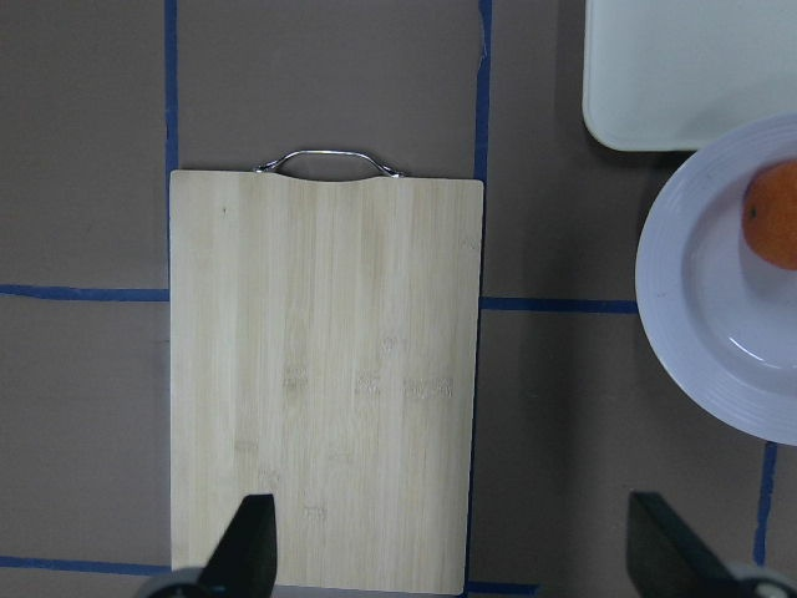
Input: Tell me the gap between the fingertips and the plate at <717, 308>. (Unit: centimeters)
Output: Estimated at 35.9cm.
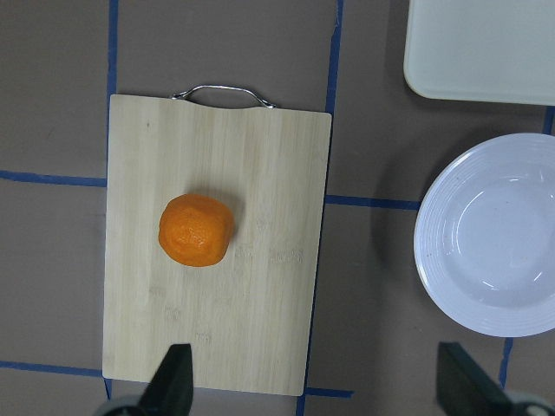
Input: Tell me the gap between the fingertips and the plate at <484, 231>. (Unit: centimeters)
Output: Estimated at 36.6cm.
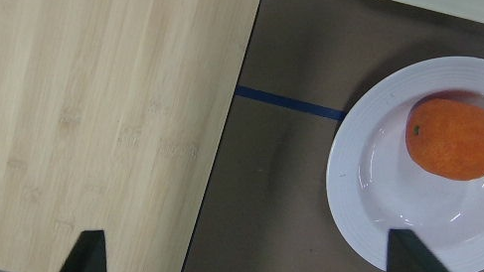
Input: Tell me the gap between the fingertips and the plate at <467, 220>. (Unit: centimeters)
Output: Estimated at 40.4cm.
